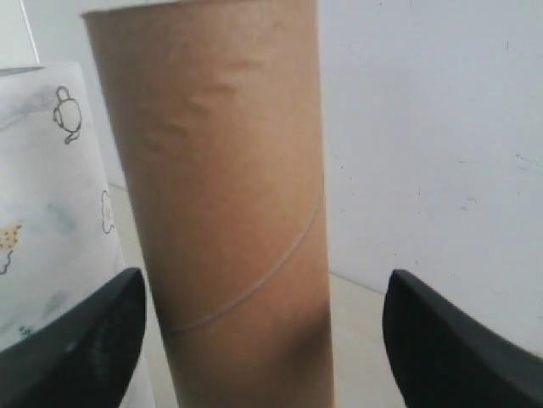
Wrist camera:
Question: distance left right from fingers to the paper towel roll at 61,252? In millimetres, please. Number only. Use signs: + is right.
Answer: -103

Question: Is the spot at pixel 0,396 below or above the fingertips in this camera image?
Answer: below

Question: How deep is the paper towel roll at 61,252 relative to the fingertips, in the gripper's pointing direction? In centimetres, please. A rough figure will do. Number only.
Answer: 9

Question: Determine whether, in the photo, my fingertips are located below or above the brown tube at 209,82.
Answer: below

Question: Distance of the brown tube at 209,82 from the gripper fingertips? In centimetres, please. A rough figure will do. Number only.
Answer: 7

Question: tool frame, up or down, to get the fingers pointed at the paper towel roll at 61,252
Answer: down

